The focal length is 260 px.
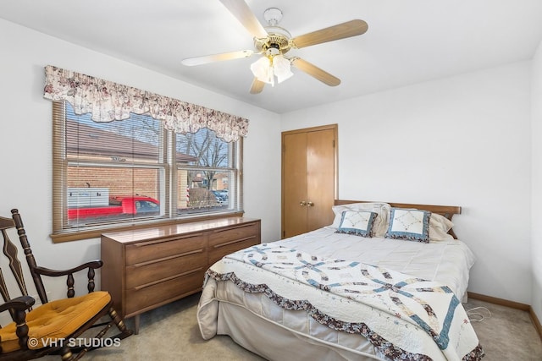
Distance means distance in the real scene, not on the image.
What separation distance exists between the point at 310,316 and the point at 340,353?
0.24 meters

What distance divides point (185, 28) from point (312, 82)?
164cm

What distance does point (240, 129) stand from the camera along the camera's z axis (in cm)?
381

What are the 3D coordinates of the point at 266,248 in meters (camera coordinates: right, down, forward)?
(-0.04, 0.62, 2.33)

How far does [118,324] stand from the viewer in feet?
6.57

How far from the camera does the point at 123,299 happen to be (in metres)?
2.12

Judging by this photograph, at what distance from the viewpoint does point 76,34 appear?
7.22ft

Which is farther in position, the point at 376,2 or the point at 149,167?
the point at 149,167

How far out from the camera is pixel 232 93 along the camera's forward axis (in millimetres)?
3646

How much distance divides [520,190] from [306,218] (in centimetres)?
263

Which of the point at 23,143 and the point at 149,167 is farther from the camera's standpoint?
the point at 149,167

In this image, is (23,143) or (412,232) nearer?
(23,143)

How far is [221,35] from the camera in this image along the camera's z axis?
7.14 feet

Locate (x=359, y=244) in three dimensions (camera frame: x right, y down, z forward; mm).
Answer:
(899, 654, 2604)

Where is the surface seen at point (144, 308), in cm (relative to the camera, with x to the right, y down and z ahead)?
(-110, 111, 223)

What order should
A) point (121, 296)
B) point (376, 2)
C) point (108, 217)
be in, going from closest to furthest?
point (376, 2), point (121, 296), point (108, 217)

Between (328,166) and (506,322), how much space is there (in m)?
2.60

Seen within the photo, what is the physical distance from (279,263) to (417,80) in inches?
111

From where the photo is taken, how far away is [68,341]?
5.12ft

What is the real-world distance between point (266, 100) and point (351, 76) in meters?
1.33

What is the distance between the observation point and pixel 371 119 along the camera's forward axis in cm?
364

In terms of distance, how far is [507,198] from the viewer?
2.70 metres

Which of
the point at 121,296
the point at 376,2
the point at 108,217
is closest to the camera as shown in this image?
the point at 376,2
